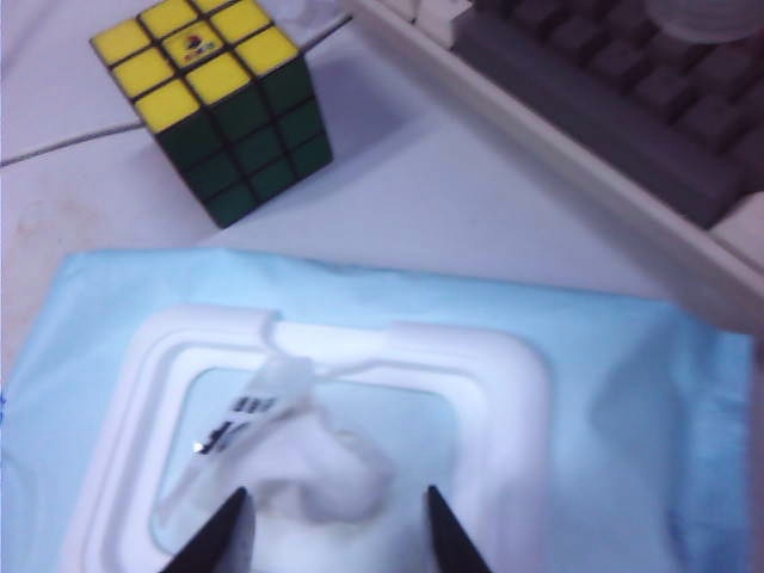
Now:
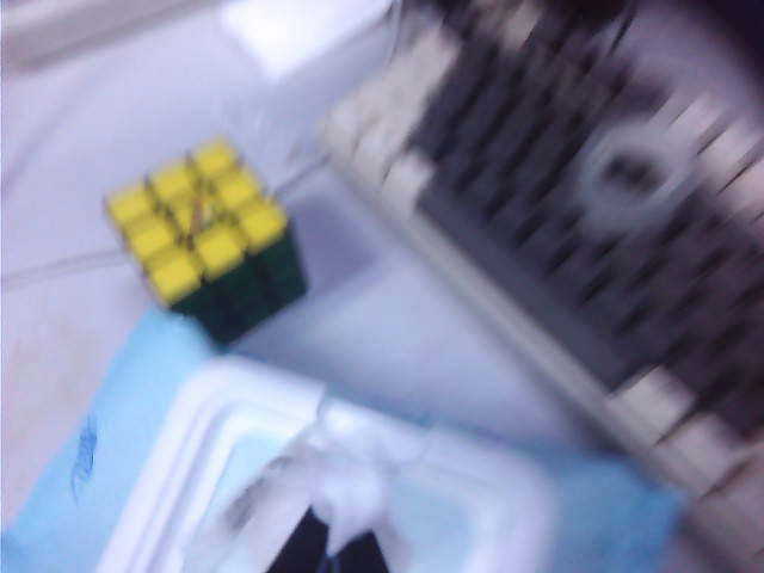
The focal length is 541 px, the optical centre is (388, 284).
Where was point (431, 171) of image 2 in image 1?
[468, 3]
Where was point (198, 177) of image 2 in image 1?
[199, 11]
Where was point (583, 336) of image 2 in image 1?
[665, 168]
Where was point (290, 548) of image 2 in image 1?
on the gripper
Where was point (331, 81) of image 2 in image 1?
out of view
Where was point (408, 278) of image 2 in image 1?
[447, 139]
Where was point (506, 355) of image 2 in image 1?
[566, 215]
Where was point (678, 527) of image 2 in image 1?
out of view
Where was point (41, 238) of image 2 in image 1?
[42, 118]
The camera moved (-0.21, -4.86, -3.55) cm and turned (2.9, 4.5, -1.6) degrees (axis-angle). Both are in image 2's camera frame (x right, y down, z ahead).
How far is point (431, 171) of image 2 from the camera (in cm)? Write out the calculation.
In image 1: (468, 3)
Lens distortion: small
Without the rotation = (468, 3) rotated by (-2.9, -4.5, 1.6) degrees = (431, 41)
Disparity in y = 41 - 171 = -130 px
Pixels from centre = 41 - 284 = -243 px
Depth = (focal length · move down - pixels from centre · move ahead) / disparity = (541 · (-4.86) - (-243) · (-3.55)) / (-130) = (-2629.26 - 862.65) / (-130) = -3491.91 / (-130) = 26.9 cm
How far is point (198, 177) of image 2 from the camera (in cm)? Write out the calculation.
In image 1: (199, 11)
Lens distortion: small
Without the rotation = (199, 11) rotated by (-2.9, -4.5, 1.6) degrees = (163, 31)
Disparity in y = 31 - 177 = -146 px
Pixels from centre = 31 - 284 = -253 px
Depth = (focal length · move down - pixels from centre · move ahead) / disparity = (541 · (-4.86) - (-253) · (-3.55)) / (-146) = (-2629.26 - 898.15) / (-146) = -3527.41 / (-146) = 24.2 cm
